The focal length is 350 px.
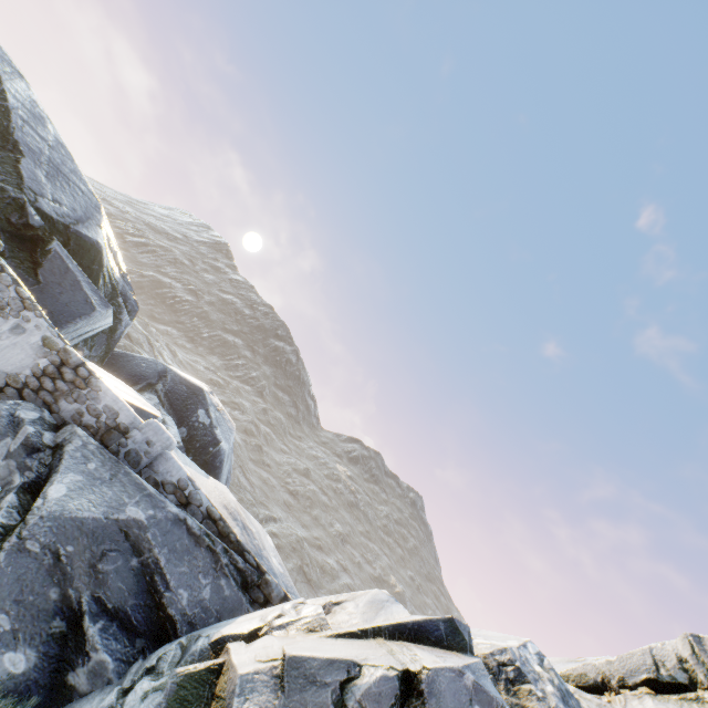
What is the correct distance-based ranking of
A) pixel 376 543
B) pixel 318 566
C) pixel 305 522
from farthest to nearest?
pixel 376 543 → pixel 305 522 → pixel 318 566

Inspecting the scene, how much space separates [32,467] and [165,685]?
13.5 ft

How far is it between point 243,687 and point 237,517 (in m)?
9.59

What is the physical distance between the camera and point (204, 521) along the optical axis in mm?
7086

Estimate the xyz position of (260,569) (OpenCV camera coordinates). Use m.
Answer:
(-1.86, 4.29, 7.05)

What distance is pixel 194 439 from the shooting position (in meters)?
16.0

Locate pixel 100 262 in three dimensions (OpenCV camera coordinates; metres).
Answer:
(-9.55, -3.43, 13.31)

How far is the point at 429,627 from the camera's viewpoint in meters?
5.00

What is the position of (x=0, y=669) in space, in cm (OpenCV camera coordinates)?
(-435, 389, 436)

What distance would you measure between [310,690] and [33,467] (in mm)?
5683

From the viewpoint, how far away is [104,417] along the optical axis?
23.9 feet

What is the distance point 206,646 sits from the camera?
488 cm

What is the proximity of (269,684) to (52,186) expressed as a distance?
15225 mm

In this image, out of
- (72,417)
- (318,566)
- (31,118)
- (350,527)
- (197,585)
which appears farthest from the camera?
(350,527)

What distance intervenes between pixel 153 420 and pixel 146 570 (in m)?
2.85

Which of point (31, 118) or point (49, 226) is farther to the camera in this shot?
point (31, 118)

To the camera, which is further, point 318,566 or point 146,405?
point 318,566

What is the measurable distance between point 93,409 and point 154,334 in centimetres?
4970

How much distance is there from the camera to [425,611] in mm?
64750

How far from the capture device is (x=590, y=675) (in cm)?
598

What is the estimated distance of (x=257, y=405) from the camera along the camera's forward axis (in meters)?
72.2

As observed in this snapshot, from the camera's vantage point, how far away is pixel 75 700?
455 centimetres

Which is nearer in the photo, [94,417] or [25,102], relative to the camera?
[94,417]
